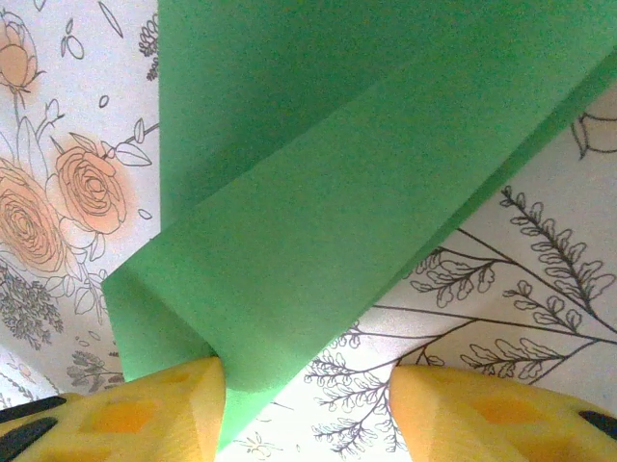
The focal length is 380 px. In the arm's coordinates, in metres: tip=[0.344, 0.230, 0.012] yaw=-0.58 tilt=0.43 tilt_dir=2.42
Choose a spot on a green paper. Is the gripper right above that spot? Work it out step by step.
Green paper: at (273, 265)
Going straight down, the gripper lands at: (323, 362)
Gap right in the picture ≈ -0.008 m
Gap up in the picture ≈ 0.029 m
Picture right, in the arm's axes = (cos(yaw), sin(yaw)) = (cos(-0.58), sin(-0.58)) = (0.836, -0.548)
Picture up, in the arm's axes = (-sin(yaw), cos(yaw)) = (0.548, 0.836)
Move = gap right × picture right + gap up × picture up = -0.008 × (0.836, -0.548) + 0.029 × (0.548, 0.836) = (0.009, 0.029) m
New position = tip + move = (0.344, 0.230) + (0.009, 0.029) = (0.353, 0.259) m
Distance to move = √(0.009² + 0.029²) = 0.030 m
Lined up (within 0.02 m)? 0.030 ≥ 0.02, so no
